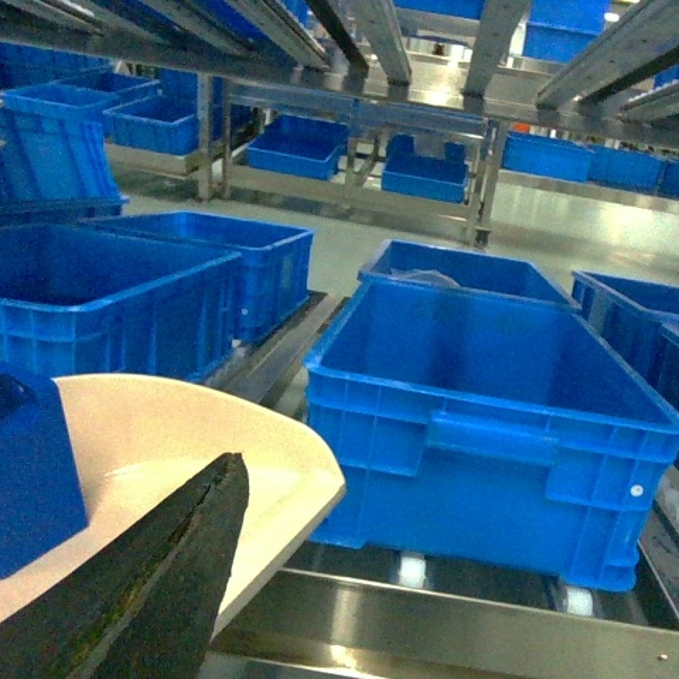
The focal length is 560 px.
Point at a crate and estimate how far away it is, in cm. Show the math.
Pixel: (494, 437)
Endpoints: (309, 401), (670, 462)
Size in the image = √((670 - 309)² + (462 - 401)²) = 366 px
Physical size ≈ 29.0 cm
Depth = focal length × physical size / size in the image = 560 × 29.0 / 366 = 44.4 cm
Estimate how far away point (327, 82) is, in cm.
108.1
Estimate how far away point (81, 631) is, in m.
0.061
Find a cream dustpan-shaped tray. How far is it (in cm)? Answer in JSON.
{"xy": [144, 432], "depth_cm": 34.1}
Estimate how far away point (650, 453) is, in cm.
44.6
